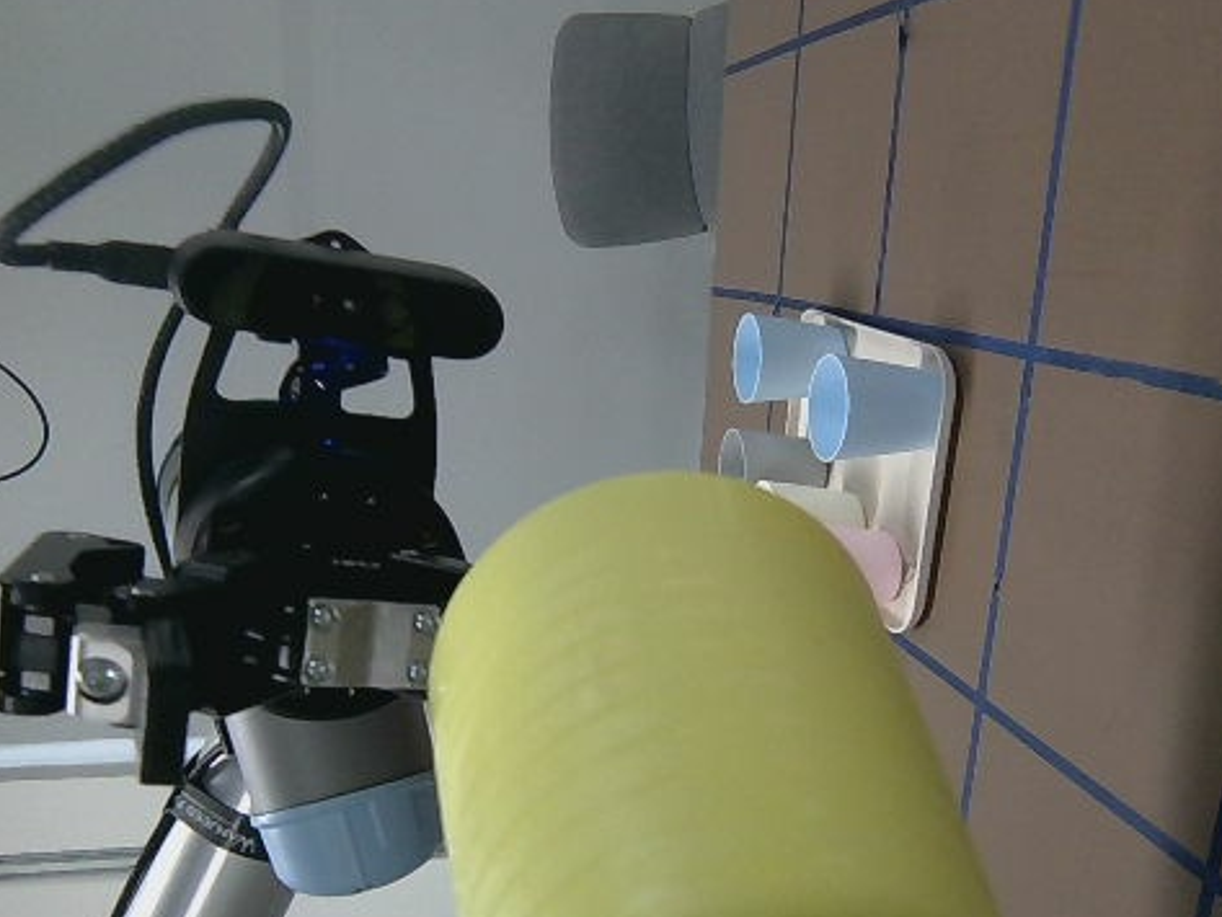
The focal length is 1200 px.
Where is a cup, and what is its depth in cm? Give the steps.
Location: (776, 352)
Opposite edges: (790, 321), (790, 399)
Size in the image = 399 - 321 = 78 px
Actual size ≈ 6.5 cm
Distance from the camera = focal length · actual size / size in the image = 1200 · 6.5 / 78 = 100.0 cm
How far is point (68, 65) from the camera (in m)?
1.84
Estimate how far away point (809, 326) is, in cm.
103.2
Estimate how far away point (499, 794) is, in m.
0.14
